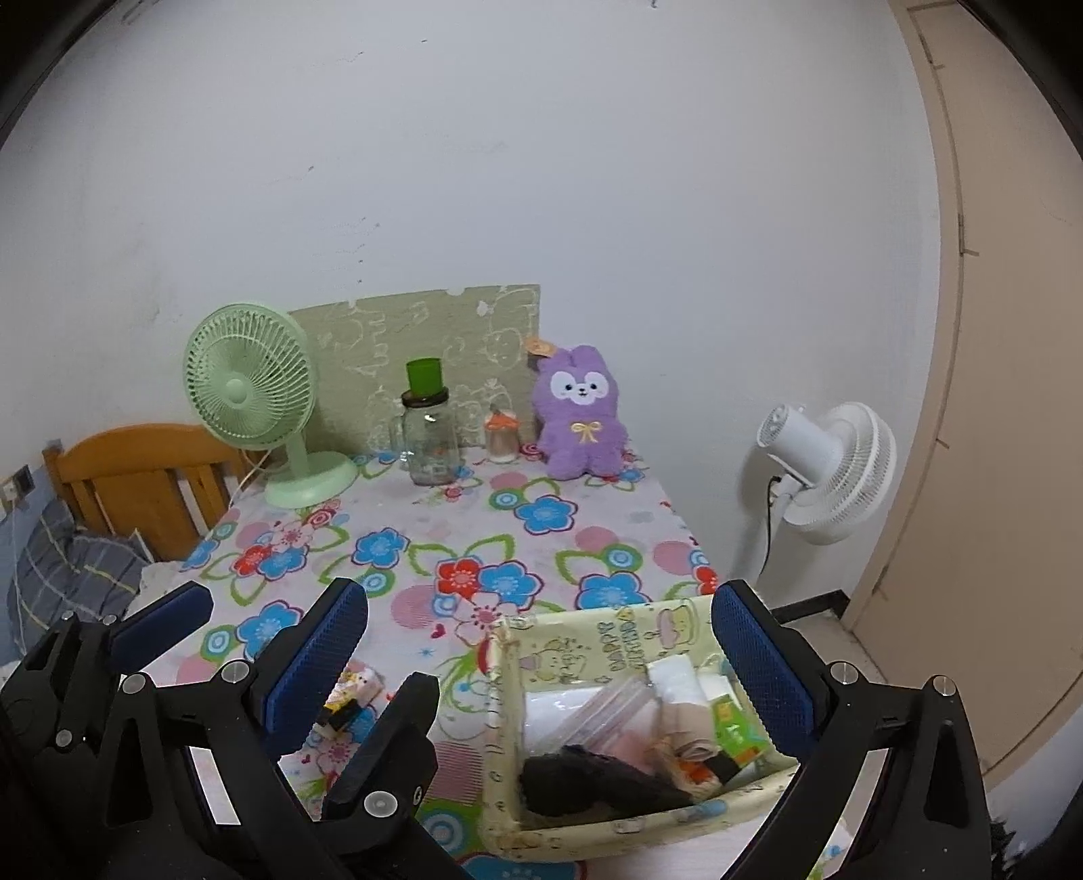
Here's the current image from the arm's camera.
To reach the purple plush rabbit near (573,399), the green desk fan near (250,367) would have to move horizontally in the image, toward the right.
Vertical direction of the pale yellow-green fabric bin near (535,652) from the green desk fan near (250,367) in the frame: down
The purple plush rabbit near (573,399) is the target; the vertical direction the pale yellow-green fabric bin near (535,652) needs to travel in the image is up.
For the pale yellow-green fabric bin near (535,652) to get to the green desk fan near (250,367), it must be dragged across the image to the left.
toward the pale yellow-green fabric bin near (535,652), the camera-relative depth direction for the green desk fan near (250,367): closer
